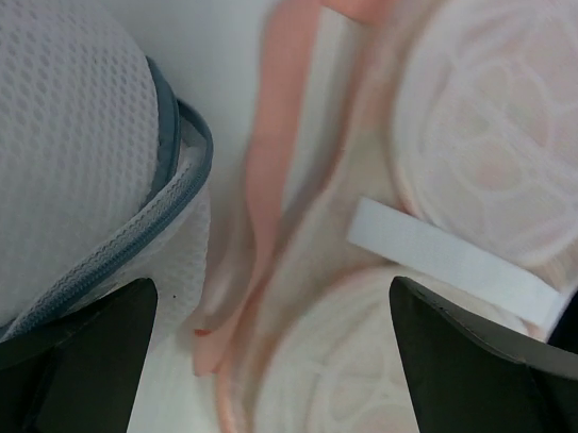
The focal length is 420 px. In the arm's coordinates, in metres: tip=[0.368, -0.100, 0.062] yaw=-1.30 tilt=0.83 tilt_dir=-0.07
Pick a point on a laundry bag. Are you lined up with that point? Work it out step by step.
Laundry bag: pixel (67, 160)
Where the gripper would land if it went straight down: (245, 272)
Error right in the picture ≈ -0.062 m
Error up in the picture ≈ 0.043 m
Picture right, in the arm's axes = (cos(yaw), sin(yaw)) = (cos(-1.30), sin(-1.30)) = (0.267, -0.964)
Picture up, in the arm's axes = (-sin(yaw), cos(yaw)) = (0.964, 0.267)
Move = error right × picture right + error up × picture up = -0.062 × (0.267, -0.964) + 0.043 × (0.964, 0.267) = (0.025, 0.071) m
Target = tip + move = (0.368, -0.100) + (0.025, 0.071) = (0.393, -0.029) m
Length of the move = √(0.025² + 0.071²) = 0.075 m
Lined up (within 0.02 m)? 0.075 ≥ 0.02, so no
